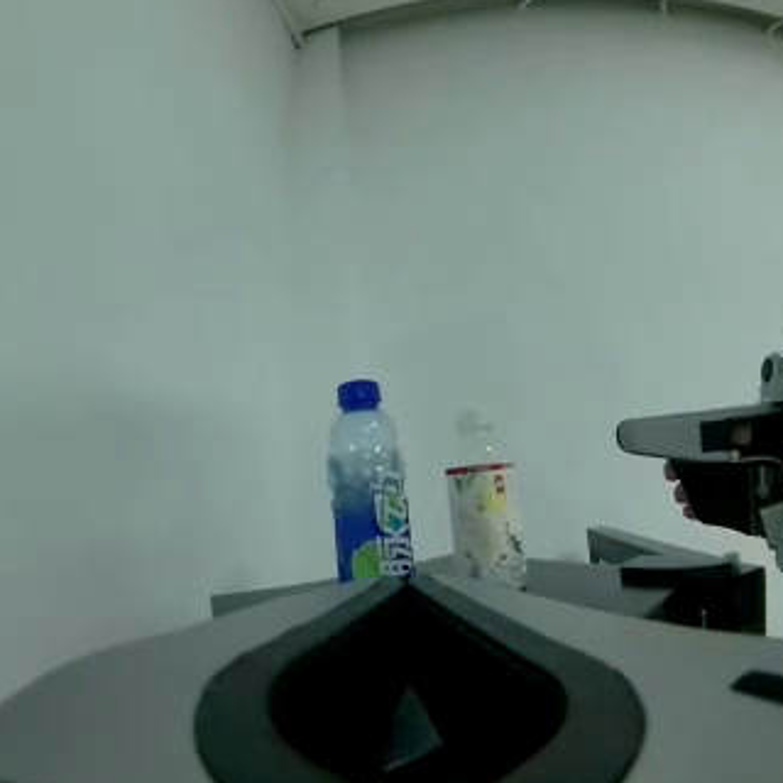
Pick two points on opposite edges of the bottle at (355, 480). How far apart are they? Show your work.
Physical size ≈ 6.2 cm
Edges: (329, 483), (404, 476)
Size in pixels = √((404 − 329)² + (483 − 476)²) = 75 px
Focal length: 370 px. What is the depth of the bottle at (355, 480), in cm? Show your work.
Distance = focal length × physical size / size in pixels = 370 × 6.2 / 75 = 30.6 cm
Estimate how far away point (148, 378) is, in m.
0.394
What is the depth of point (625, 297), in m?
0.728
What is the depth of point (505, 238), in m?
0.797
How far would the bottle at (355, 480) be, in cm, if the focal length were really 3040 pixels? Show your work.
Distance = focal length × physical size / size in pixels = 3040 × 6.2 / 75 = 251.3 cm
